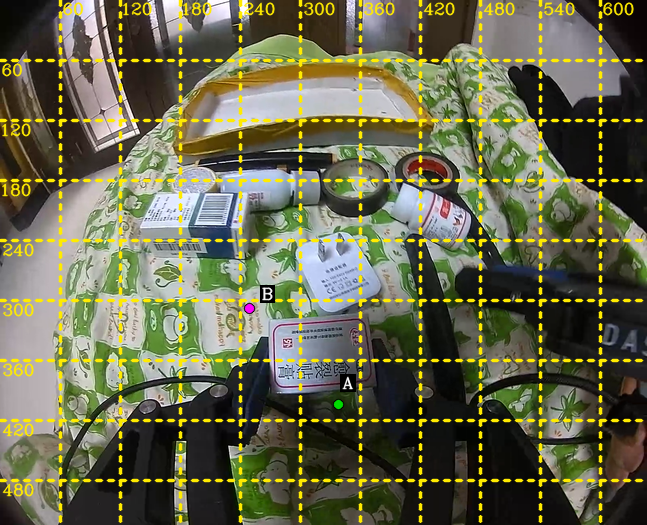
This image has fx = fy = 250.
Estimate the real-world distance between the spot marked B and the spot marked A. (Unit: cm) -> 7.9 centimetres
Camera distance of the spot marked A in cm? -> 12.5 centimetres
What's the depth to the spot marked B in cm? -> 15.1 centimetres
